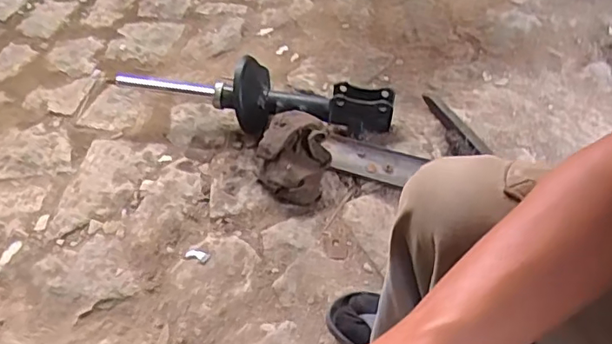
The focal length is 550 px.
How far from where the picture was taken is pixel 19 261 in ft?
3.395

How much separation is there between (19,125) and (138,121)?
0.279 m

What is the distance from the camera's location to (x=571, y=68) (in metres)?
1.223

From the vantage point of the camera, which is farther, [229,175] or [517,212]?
[229,175]

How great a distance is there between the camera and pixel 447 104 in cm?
119.5

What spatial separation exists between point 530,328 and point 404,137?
845mm

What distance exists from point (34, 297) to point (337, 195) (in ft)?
1.895

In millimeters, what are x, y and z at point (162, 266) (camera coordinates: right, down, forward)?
(-259, 170, 991)

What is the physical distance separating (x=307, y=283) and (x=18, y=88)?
95.4 centimetres

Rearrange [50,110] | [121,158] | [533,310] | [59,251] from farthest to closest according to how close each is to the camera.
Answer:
[50,110] → [121,158] → [59,251] → [533,310]

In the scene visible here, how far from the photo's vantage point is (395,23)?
4.680 feet

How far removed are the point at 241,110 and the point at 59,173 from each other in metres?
0.407

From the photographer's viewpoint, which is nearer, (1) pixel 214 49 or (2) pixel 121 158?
(2) pixel 121 158

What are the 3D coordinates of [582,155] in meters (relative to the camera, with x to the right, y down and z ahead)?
(0.172, -0.011, 0.343)

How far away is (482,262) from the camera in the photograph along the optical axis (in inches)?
12.92

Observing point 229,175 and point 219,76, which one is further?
point 219,76

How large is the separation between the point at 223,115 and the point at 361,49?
382 millimetres

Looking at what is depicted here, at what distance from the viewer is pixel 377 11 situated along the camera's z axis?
4.777 feet

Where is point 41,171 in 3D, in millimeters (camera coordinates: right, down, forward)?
(-562, -1, 1168)

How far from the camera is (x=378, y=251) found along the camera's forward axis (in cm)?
94.6

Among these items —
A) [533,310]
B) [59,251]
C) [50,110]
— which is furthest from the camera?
[50,110]

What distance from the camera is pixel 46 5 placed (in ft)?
5.257

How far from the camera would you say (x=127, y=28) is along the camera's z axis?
4.843ft
